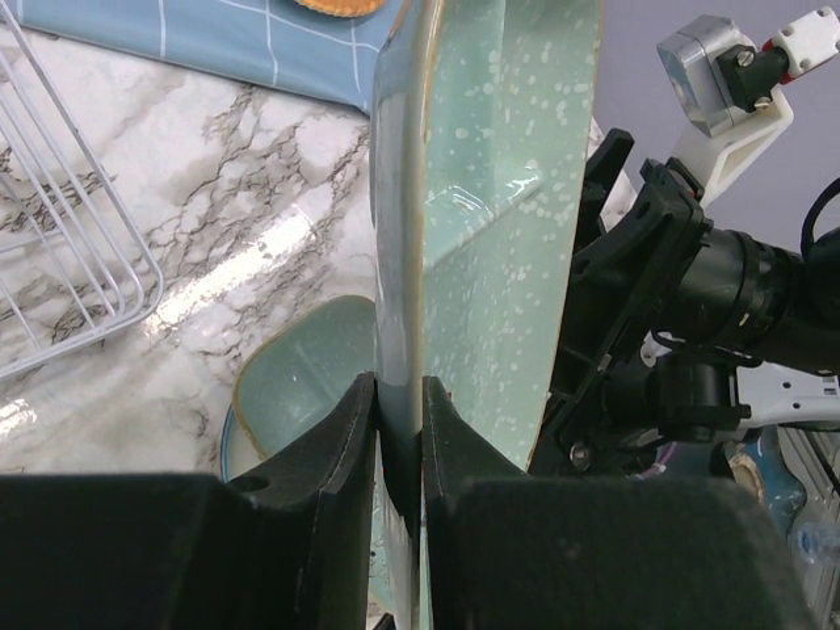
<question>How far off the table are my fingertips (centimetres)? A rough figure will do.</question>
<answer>26 cm.</answer>
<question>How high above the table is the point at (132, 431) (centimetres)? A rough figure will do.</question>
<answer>0 cm.</answer>
